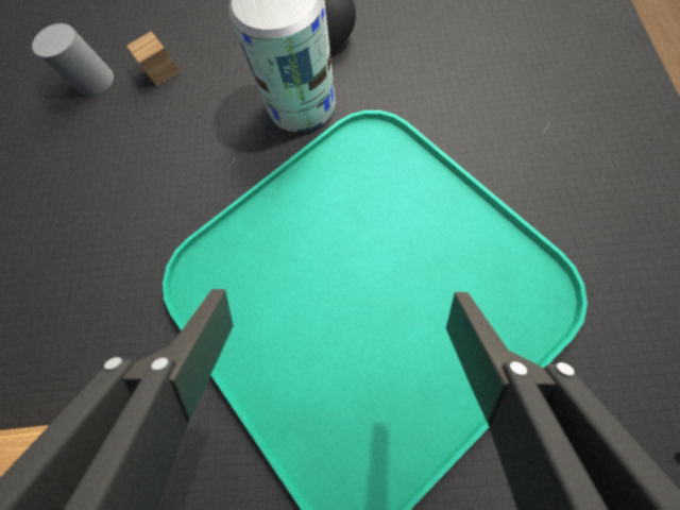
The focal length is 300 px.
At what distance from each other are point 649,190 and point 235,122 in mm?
416

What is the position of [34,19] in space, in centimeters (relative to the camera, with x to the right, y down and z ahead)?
(-41.1, -31.7, 40.1)

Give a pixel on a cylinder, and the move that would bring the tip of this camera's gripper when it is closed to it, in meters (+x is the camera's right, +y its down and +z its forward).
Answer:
(72,58), offset (-0.284, -0.234, 0.174)

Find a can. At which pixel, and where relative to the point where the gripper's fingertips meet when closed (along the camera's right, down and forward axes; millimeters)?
[288, 58], offset (-40, -180, 92)

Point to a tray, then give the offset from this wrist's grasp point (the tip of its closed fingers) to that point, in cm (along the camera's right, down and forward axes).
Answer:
(368, 309), offset (2.5, 2.2, 11.8)

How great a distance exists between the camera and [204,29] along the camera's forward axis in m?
0.37

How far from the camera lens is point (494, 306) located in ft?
0.83

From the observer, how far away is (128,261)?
292mm

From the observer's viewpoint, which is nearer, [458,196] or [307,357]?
[307,357]

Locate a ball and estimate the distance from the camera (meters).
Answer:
(339, 20), 0.309 meters

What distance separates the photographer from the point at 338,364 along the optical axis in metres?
0.25

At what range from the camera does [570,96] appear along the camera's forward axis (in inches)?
12.20

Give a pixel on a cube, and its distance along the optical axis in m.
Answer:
(153, 58), 0.328 m

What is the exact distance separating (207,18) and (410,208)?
1.184 feet

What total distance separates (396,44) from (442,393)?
1.219ft

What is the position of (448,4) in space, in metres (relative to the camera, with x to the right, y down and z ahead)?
(0.131, -0.300, 0.357)

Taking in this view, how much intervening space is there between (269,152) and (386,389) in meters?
0.26

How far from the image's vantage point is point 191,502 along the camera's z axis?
0.760 ft

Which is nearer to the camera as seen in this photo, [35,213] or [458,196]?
[458,196]

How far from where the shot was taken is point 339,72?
0.34 m

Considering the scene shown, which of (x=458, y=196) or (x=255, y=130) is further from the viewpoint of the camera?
(x=255, y=130)

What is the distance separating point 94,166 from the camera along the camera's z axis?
1.072 feet
